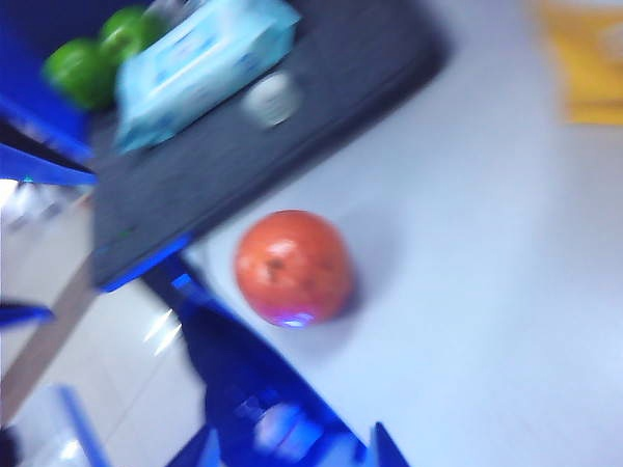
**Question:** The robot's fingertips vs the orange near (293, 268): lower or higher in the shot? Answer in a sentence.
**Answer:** The robot's fingertips are lower in the shot.

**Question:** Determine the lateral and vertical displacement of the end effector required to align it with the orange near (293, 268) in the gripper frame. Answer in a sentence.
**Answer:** Move the gripper 22 millimetres left and 76 millimetres down.

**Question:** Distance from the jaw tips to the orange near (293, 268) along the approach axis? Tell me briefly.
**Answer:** 171 millimetres.

